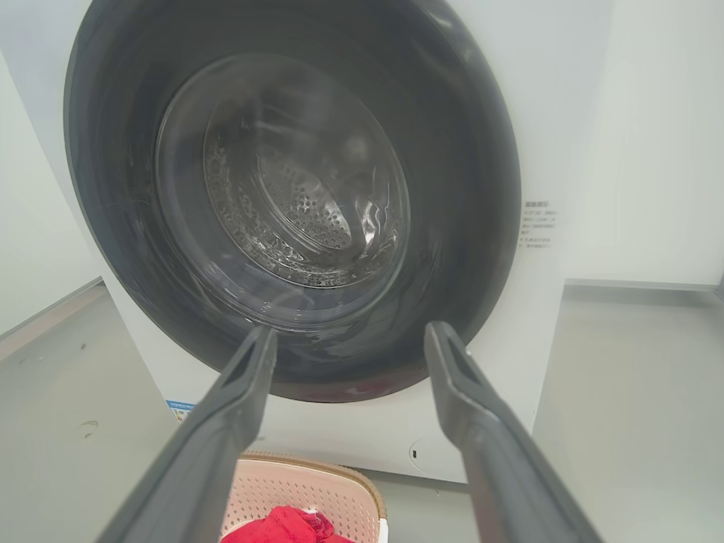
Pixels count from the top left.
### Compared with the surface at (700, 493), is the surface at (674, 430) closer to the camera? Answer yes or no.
no

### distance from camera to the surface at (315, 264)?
Depth: 47.0 centimetres.

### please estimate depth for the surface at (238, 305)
Approximately 46.2 centimetres.

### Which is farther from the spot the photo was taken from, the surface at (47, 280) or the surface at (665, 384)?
The surface at (47, 280) is deeper.

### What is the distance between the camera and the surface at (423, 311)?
I'd estimate 36.1 centimetres.

